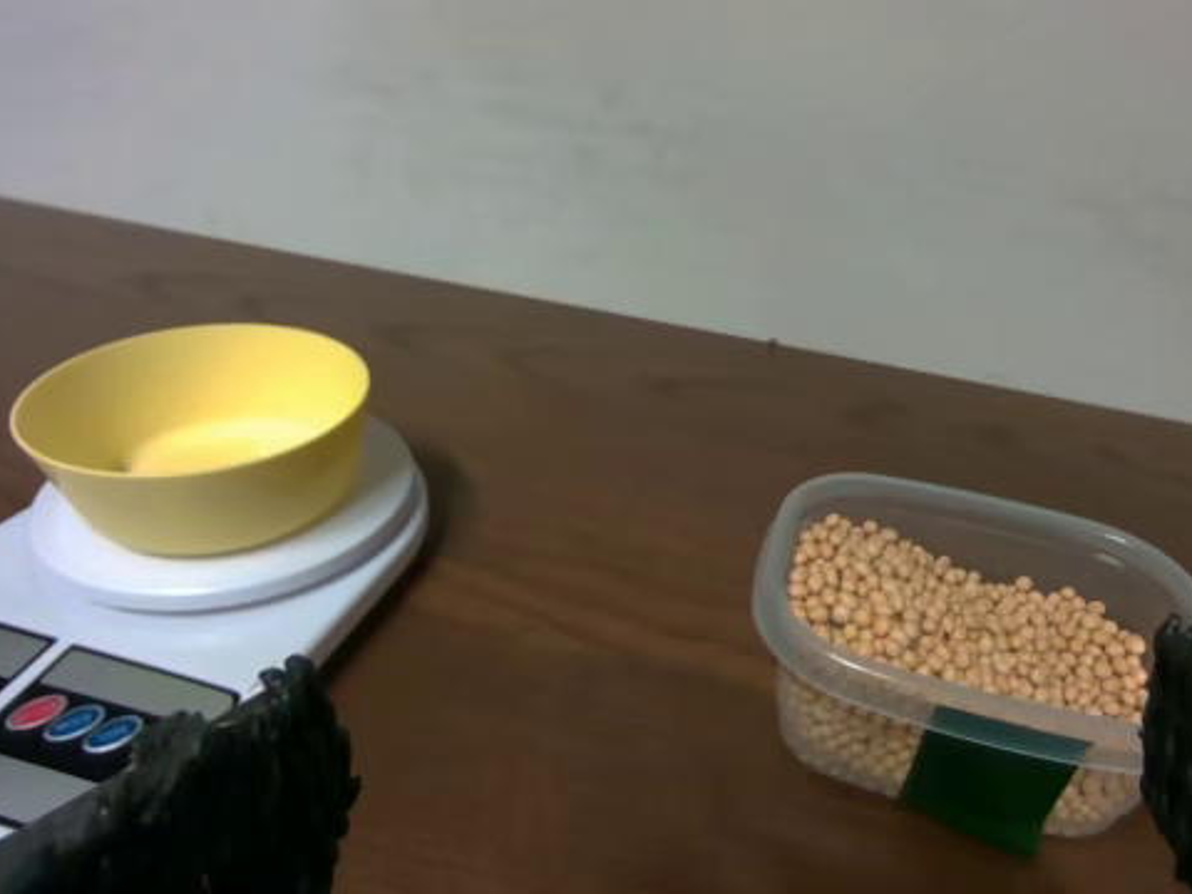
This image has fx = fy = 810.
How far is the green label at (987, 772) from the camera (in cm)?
25.3
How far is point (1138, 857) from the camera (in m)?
0.28
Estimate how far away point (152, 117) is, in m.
0.63
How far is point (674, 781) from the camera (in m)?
0.28
